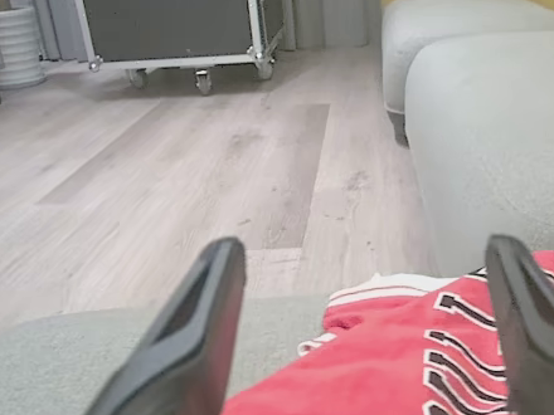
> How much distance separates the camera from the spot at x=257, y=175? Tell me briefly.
About 1.74 m from the camera.
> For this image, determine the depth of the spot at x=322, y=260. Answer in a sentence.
Its depth is about 1.25 m.
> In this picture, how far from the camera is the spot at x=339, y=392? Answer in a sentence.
It's roughly 0.26 m from the lens.
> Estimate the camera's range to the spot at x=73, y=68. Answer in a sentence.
The spot at x=73, y=68 sits about 3.52 m away.
